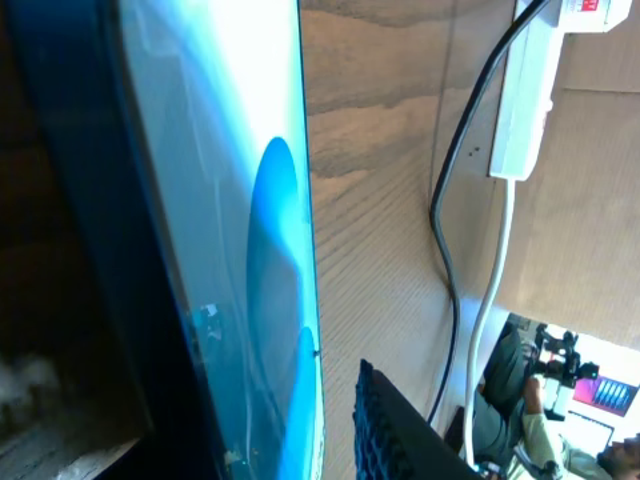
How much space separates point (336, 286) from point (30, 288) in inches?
4.13

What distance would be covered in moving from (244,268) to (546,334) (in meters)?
2.452

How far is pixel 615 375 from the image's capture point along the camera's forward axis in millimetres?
2504

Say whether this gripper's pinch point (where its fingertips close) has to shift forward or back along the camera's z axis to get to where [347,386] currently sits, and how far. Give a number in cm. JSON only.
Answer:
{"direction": "forward", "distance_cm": 9.3}

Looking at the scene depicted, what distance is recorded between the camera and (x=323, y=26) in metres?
0.111

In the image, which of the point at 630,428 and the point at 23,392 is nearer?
the point at 23,392

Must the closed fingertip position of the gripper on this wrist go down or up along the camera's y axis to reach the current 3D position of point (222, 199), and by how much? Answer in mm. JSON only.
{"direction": "up", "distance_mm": 41}

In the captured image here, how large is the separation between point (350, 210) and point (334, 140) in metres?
0.029

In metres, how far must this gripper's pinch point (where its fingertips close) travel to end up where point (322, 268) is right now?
0.053

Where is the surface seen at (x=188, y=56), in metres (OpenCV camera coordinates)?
(-0.019, -0.027, 0.063)

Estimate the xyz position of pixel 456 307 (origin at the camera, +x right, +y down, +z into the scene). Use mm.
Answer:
(108, 54, 351)

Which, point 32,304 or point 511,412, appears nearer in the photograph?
point 32,304

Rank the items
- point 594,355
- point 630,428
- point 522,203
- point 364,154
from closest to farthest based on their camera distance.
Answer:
point 364,154, point 522,203, point 594,355, point 630,428

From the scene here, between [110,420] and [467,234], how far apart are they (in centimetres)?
28.4

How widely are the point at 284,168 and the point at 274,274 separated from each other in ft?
0.079

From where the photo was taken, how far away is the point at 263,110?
3.40 inches

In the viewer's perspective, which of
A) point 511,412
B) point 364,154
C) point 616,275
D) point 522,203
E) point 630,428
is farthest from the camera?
point 630,428

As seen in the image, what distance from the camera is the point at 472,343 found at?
1.348ft

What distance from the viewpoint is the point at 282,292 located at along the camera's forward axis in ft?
0.332

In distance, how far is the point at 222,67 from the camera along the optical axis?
0.071 m

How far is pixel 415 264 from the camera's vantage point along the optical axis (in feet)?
0.761

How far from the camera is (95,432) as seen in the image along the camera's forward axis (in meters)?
0.079

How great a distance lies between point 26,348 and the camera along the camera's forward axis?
2.52 inches

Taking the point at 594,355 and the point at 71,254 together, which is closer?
the point at 71,254

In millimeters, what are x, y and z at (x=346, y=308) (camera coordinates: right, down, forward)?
(10, 26, 166)

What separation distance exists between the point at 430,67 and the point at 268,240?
0.127 m

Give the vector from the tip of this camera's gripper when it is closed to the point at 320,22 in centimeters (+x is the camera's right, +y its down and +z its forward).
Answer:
(0.6, -8.9, 1.4)
